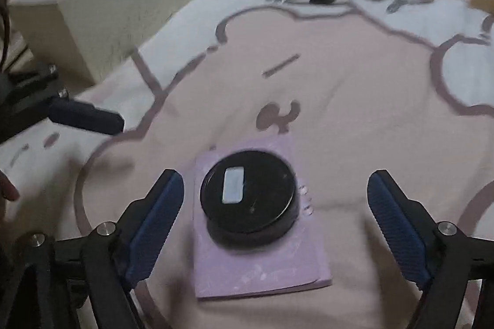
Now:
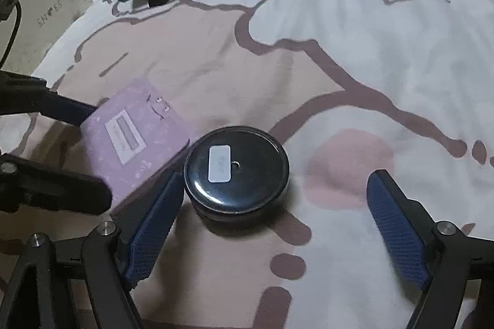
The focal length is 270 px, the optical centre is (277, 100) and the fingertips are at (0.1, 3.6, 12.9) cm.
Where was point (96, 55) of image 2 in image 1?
[249, 44]
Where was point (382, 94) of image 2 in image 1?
out of view
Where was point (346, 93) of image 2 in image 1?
out of view
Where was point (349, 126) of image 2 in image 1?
out of view
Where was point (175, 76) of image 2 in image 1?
[375, 110]
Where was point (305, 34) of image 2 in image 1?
out of view
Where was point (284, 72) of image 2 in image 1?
[490, 144]
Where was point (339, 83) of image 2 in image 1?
out of view
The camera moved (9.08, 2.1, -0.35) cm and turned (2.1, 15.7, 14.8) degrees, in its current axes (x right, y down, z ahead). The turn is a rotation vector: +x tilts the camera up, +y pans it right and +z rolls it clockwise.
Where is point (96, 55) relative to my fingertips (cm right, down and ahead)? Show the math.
Match in image 1: (249, 44)
Lens distortion: too large to triangulate
Depth ≈ 24.3 cm
Right of the camera ≈ -19.8 cm
Down from the camera ≈ -4.9 cm
From the fingertips = (right, down, depth) - fingertips = (-19.8, -4.9, 24.3) - (0.1, 3.6, 12.9) = (-19.9, -8.5, 11.4) cm
Between the fingers? no
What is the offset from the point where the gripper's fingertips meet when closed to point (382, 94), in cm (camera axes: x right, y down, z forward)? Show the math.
Match in image 1: out of view, so can't triangulate
Depth ≈ 14.7 cm
Right of the camera ≈ 6.0 cm
Down from the camera ≈ -0.4 cm
From the fingertips = (right, down, depth) - fingertips = (6.0, -0.4, 14.7) - (0.1, 3.6, 12.9) = (5.9, -4.0, 1.8) cm
Between the fingers? no
